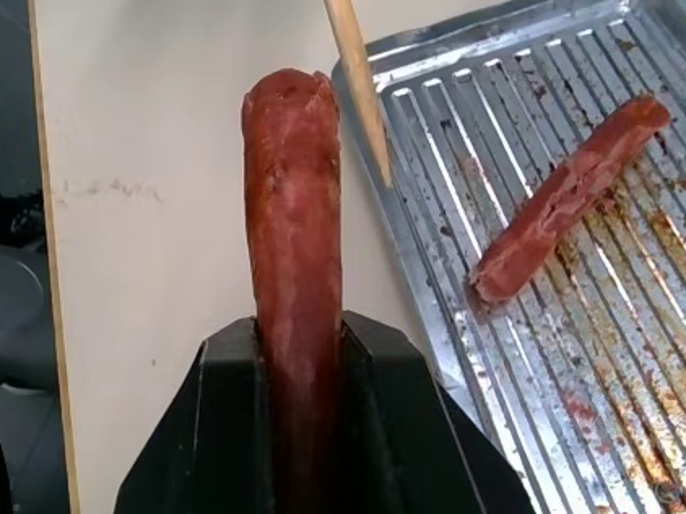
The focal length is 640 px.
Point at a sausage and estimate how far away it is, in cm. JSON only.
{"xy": [581, 179], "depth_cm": 20.5}
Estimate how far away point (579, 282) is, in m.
0.21
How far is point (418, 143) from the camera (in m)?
0.24
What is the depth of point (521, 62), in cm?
24.3
